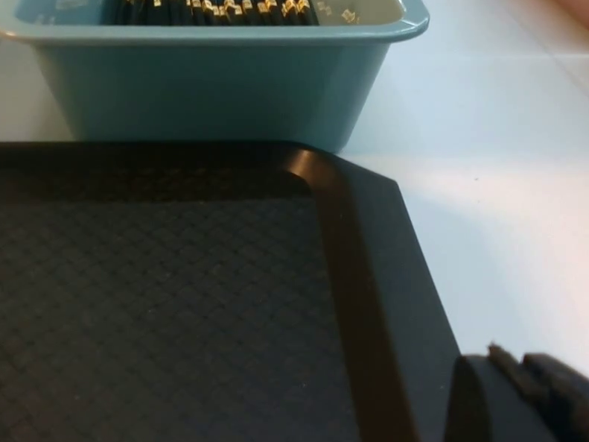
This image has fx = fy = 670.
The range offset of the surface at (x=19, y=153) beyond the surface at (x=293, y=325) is 8 cm.
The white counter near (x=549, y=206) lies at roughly 40 cm from the camera.
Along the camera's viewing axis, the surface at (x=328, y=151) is 44 cm out.
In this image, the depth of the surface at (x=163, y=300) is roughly 32 cm.
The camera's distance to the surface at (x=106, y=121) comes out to 40 cm.
